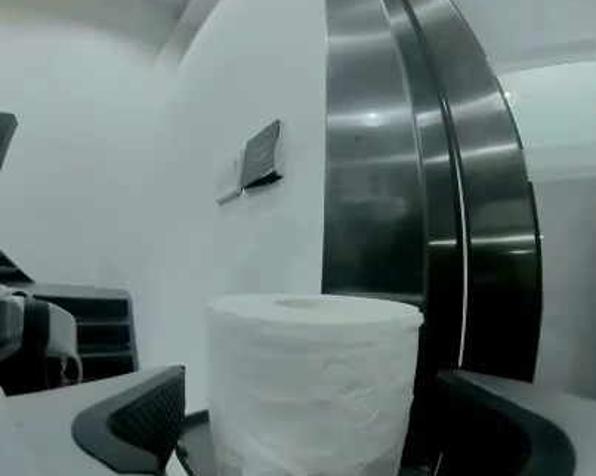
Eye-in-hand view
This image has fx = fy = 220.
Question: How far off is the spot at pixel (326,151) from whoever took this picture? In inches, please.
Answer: It's 7 inches away.

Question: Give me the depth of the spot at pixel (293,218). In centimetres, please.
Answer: Close to 27 centimetres.

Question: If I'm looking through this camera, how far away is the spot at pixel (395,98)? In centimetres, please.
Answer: Approximately 14 centimetres.

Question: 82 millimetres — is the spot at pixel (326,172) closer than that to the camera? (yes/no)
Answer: no

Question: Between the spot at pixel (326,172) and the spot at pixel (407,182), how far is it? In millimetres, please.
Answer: My estimate is 70 millimetres.

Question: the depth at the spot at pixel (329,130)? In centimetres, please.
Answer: The depth is 18 centimetres.

